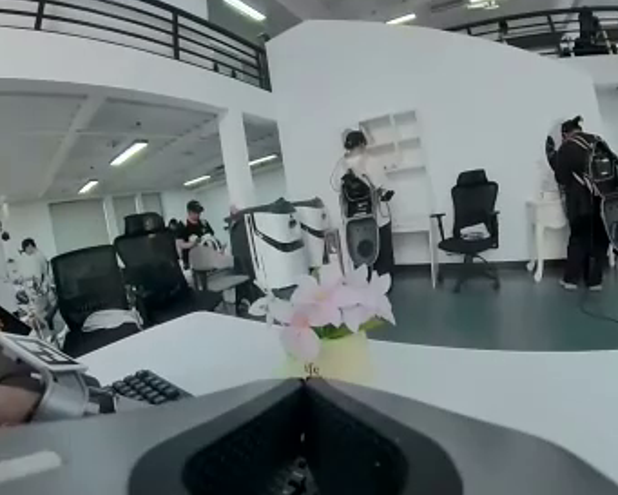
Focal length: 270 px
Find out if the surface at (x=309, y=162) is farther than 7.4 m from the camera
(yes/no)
No
